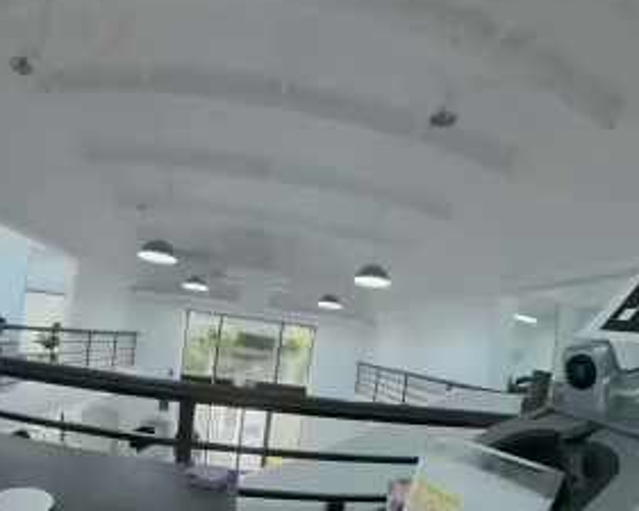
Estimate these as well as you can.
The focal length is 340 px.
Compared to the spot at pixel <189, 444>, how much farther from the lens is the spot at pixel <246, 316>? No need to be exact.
about 6.5 m
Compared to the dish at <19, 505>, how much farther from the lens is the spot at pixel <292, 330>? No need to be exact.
about 7.1 m
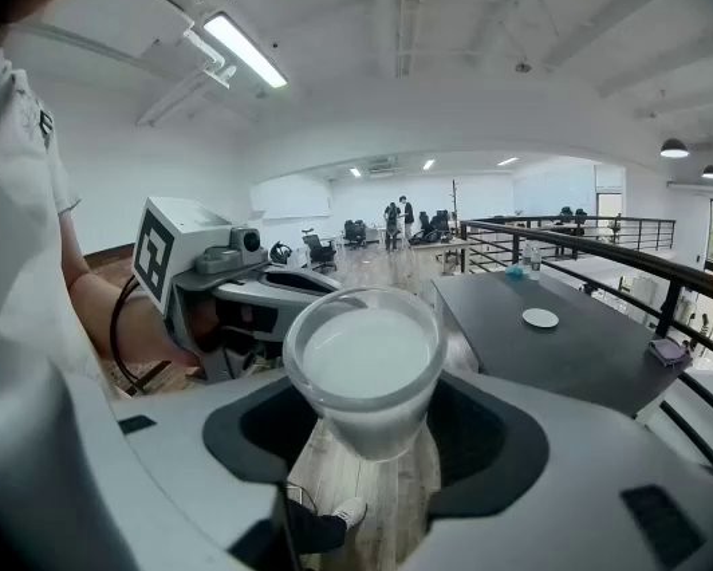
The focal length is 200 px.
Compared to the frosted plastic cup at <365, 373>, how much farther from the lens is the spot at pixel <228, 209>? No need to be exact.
about 2.8 m
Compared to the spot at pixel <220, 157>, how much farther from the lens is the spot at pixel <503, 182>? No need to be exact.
about 2.4 m
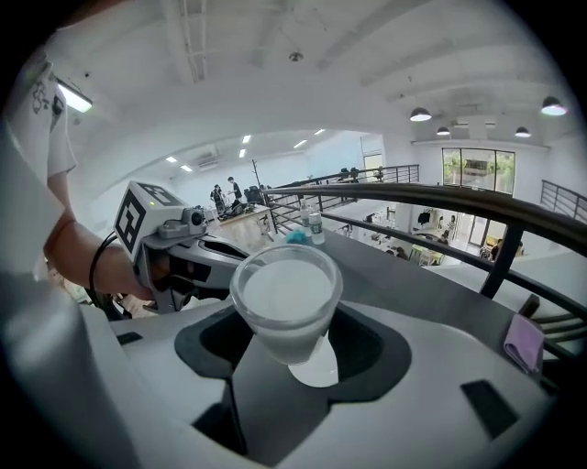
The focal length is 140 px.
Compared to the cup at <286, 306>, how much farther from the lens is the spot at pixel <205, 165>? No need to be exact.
about 4.9 m
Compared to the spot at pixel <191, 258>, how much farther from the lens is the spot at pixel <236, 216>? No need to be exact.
about 2.0 m
